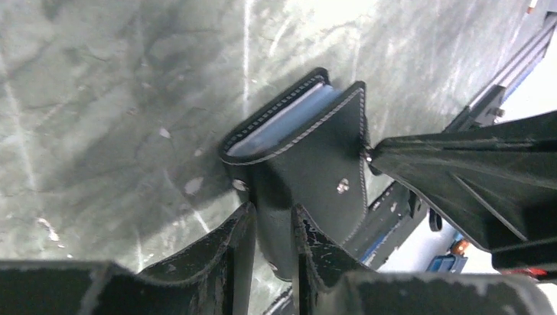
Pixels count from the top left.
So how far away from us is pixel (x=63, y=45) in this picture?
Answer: about 0.091 m
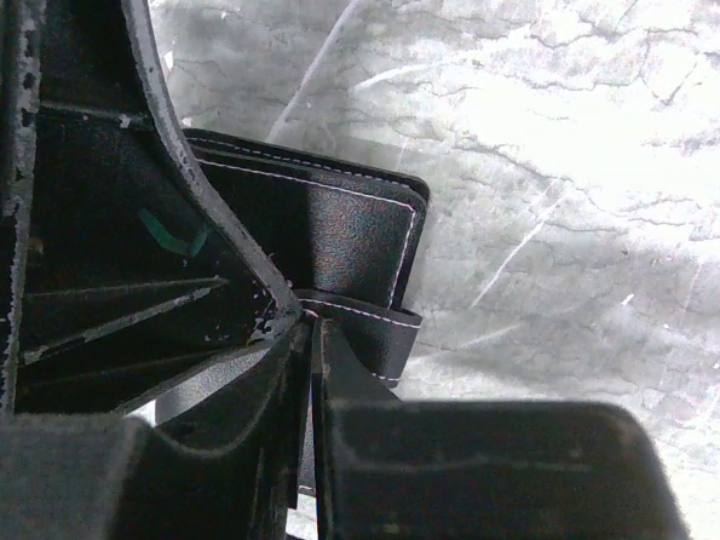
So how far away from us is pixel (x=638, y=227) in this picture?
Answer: about 0.143 m
